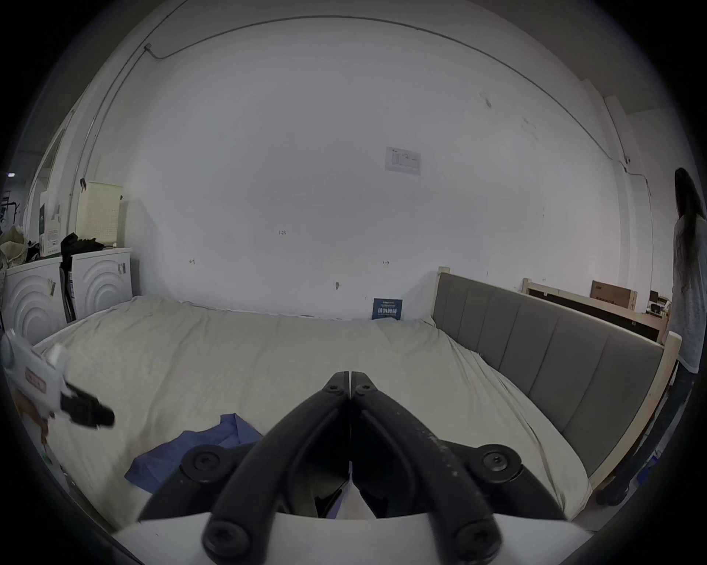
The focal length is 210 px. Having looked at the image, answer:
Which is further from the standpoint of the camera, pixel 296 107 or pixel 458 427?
pixel 296 107

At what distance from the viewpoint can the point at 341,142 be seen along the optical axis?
77.0cm

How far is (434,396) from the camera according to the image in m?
0.500

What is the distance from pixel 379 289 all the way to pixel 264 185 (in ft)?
2.255

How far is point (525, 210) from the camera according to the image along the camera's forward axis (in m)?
0.919

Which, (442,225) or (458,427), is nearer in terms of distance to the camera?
(458,427)

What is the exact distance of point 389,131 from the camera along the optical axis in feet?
2.533

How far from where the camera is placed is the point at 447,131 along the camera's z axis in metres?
0.782

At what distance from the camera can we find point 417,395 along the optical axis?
50.9cm

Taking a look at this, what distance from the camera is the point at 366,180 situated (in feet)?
2.692

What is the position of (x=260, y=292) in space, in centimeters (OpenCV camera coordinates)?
(-42.1, 4.5, 89.1)

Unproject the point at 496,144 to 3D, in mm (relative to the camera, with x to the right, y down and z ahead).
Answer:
(783, -765, 803)

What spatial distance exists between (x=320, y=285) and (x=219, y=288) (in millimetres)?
494

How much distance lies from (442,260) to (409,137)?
60.5 cm

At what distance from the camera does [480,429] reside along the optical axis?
359 mm

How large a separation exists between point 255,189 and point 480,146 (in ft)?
3.688

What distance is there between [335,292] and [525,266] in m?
1.166

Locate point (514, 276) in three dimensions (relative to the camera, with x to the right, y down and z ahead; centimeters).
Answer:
(97.2, -3.8, 102.3)

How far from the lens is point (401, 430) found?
5.8cm

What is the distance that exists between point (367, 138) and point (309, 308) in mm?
807
